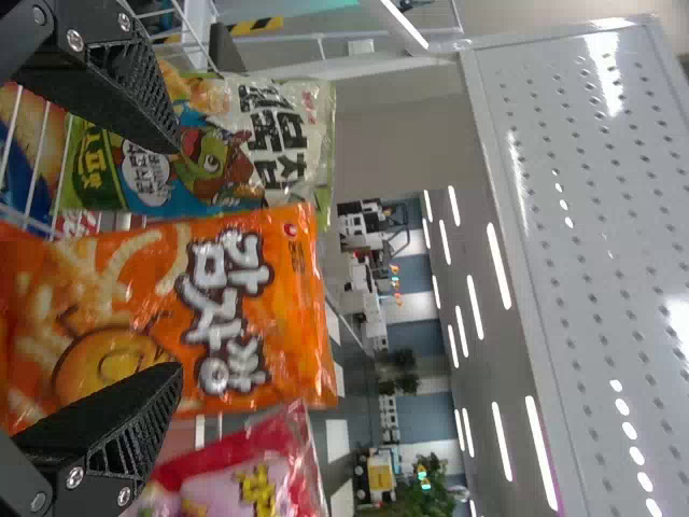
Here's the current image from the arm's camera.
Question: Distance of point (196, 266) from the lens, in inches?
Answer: approx. 11.6 in

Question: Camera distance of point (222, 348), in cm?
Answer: approx. 30.0 cm

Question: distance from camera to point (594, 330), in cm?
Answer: approx. 31.7 cm

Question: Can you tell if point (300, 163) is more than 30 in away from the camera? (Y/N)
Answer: N

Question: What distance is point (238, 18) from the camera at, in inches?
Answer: approx. 85.0 in

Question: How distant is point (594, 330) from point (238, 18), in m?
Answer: approx. 2.362 m

